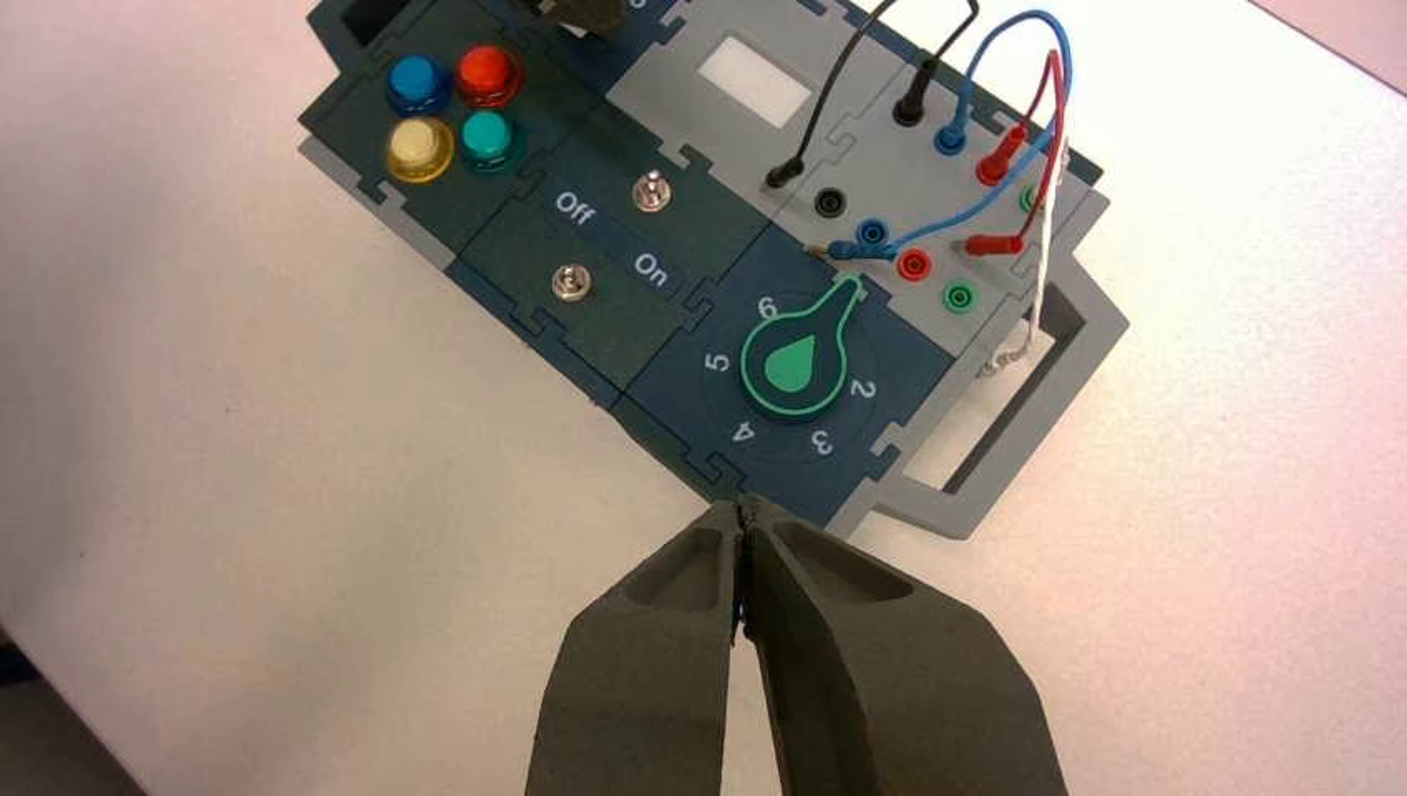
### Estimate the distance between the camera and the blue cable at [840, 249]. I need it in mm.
290

